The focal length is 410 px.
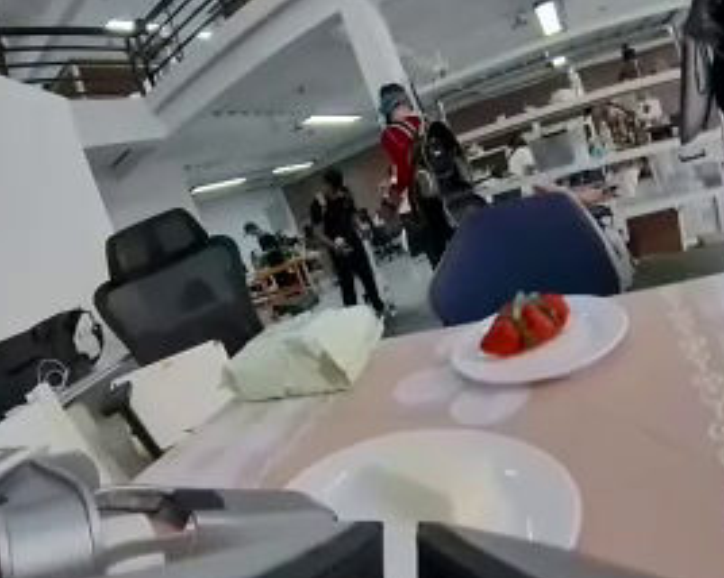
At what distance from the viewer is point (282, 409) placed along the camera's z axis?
402 millimetres

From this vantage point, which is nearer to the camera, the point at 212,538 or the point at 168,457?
the point at 212,538

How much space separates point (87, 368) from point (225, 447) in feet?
3.768

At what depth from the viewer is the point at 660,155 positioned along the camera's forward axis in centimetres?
226.5

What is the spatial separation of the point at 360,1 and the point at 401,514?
308.2cm

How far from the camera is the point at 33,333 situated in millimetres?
1108

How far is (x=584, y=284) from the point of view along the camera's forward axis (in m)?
0.694

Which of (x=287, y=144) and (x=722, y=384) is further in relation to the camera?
(x=287, y=144)

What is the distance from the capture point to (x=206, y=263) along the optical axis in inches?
51.28

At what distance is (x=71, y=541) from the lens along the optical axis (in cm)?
9.0

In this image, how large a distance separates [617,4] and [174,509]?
14.935 feet

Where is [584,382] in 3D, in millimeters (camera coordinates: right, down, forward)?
(152, 63, 250)

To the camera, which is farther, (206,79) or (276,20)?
(206,79)

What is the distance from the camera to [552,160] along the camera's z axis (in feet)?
8.106

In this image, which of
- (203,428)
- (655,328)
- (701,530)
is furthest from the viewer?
(203,428)

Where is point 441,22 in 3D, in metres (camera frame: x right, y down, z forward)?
(0.671, -2.398, 3.280)

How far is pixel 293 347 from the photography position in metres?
0.401

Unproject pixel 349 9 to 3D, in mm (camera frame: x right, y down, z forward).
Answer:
(-112, -1921, 2530)

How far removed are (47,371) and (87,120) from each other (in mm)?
2938

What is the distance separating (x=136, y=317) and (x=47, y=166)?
100.9 centimetres

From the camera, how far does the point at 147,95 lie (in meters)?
3.469

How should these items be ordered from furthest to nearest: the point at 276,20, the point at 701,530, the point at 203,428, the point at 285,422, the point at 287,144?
the point at 287,144
the point at 276,20
the point at 203,428
the point at 285,422
the point at 701,530

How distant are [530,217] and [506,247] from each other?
0.275 feet
